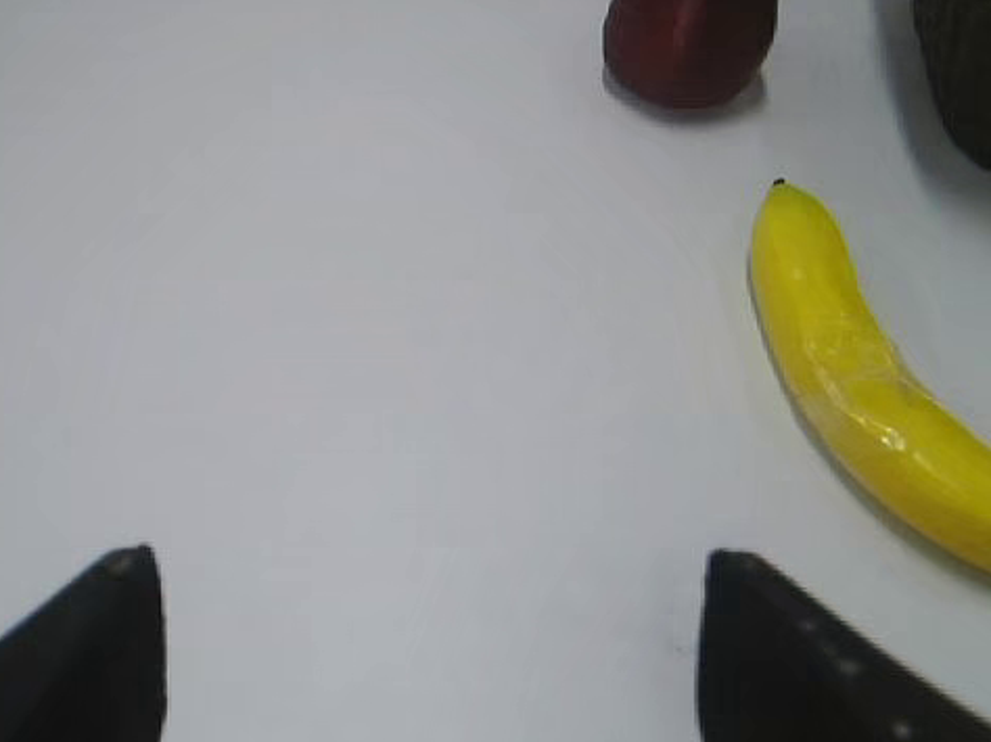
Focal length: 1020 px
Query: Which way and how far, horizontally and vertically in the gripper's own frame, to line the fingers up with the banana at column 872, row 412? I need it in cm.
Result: right: 15.9 centimeters and down: 7.5 centimeters
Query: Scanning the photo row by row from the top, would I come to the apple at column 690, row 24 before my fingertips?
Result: yes
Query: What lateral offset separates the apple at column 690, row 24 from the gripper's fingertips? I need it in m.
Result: right: 0.121 meters
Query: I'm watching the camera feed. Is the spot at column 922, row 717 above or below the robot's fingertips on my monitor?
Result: below
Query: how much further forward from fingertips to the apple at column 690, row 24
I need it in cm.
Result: 38.5 centimeters
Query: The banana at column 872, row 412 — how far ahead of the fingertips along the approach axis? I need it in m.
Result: 0.233 meters
